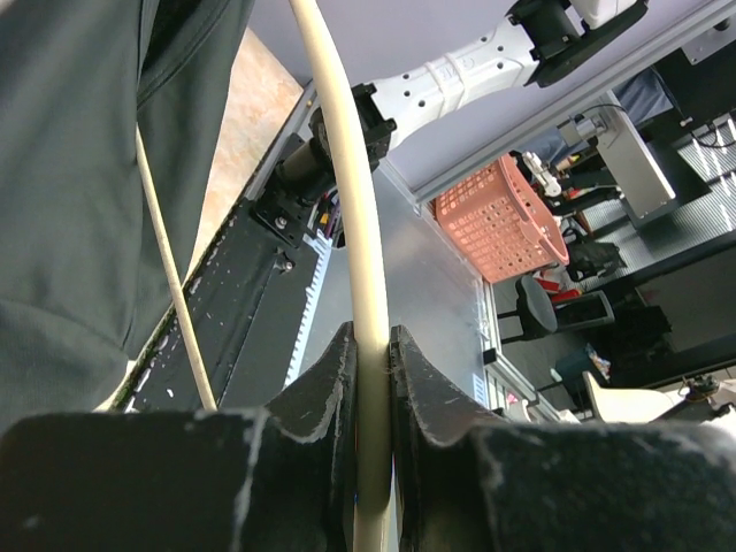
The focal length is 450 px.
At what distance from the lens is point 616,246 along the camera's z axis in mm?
4344

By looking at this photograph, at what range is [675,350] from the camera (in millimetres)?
4019

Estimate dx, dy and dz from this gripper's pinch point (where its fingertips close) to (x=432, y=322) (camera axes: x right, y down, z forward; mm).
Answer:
(93, 54, 571)

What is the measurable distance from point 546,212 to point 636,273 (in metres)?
3.78

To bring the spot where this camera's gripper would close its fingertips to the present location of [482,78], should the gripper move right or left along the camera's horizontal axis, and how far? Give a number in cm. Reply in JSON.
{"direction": "right", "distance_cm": 11.9}

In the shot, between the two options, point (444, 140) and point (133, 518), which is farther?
point (444, 140)

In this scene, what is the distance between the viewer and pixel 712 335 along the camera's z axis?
386.4 centimetres

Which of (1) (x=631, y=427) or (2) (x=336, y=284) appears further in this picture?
(2) (x=336, y=284)

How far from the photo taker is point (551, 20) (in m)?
0.50

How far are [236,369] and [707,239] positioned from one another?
4706mm

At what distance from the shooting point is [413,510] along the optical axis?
71 millimetres

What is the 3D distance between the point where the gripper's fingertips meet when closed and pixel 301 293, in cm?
35.4

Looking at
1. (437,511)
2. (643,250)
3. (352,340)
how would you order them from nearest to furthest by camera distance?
(437,511) < (352,340) < (643,250)

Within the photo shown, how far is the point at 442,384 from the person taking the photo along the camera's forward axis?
94mm

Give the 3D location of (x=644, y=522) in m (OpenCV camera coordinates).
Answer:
(0.018, 0.016, 0.029)

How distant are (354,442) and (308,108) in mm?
690

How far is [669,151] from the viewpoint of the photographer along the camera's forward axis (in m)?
4.21

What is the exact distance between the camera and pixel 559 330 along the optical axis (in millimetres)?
2195

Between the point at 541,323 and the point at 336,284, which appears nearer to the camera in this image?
the point at 336,284

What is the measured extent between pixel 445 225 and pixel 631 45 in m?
0.43

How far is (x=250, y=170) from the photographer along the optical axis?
0.53m

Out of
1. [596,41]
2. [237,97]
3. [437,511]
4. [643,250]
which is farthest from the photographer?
[643,250]

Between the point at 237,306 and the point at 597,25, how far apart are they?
0.48m

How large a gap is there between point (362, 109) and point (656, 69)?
0.64 m

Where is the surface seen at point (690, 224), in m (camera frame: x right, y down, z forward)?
(2.870, -0.471, 4.027)

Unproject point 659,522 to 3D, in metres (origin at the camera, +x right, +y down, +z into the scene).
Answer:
(0.019, 0.016, 0.029)

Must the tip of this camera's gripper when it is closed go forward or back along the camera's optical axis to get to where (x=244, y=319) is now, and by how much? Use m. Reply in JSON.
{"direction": "forward", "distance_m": 0.266}
